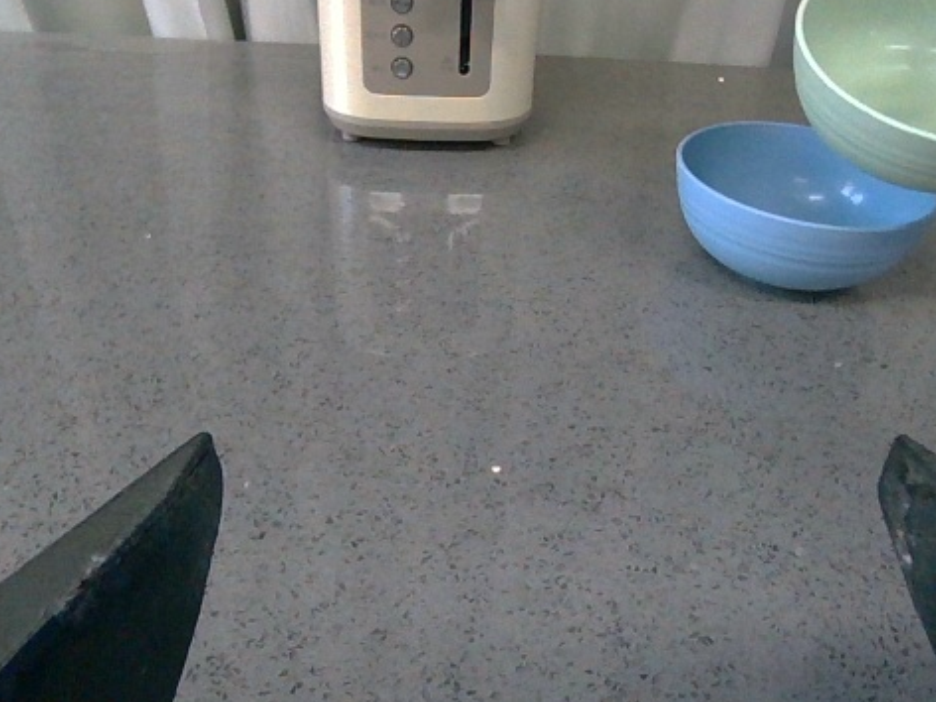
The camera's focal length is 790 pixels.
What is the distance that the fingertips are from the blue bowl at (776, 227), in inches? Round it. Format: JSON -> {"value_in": 12}
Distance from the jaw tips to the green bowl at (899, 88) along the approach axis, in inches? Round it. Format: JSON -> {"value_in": 13}
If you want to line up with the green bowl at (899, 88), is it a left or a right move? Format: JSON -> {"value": "right"}
